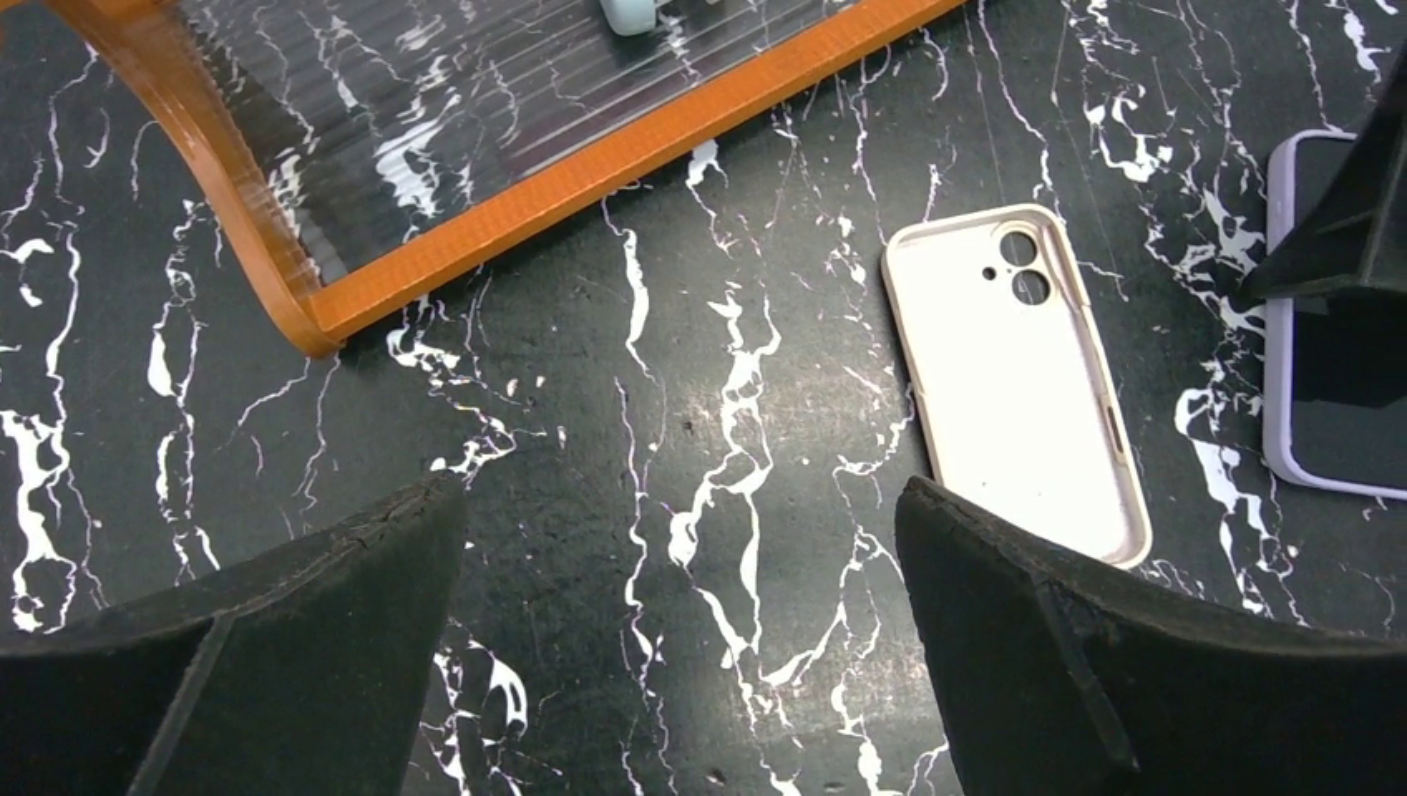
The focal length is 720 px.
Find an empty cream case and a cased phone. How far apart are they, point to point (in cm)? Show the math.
Empty cream case: at (1016, 382), depth ≈ 29.0 cm
Cased phone: at (1328, 382), depth ≈ 28.2 cm
Difference across the image ≈ 12.2 cm
Depth difference = 29.0 - 28.2 = 0.8 cm
Total distance = √(difference across the image² + depth difference²) = √(12.2² + 0.8²) = 12.2 cm
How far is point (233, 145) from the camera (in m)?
0.289
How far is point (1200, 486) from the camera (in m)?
0.288
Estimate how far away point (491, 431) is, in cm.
28.9
